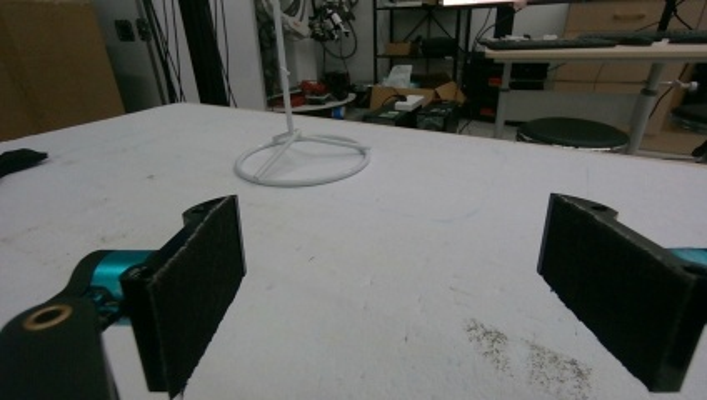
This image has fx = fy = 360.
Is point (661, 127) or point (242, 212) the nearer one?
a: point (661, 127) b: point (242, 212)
b

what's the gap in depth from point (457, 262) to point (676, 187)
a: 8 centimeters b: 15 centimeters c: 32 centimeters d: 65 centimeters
a

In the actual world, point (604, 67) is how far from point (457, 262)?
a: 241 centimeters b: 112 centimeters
a

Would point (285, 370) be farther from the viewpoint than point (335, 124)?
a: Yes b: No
b

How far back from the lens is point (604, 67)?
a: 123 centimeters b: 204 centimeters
b

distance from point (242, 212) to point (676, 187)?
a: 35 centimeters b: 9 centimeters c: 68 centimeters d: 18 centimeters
a

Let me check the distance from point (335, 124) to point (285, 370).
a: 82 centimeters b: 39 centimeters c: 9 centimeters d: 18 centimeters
b

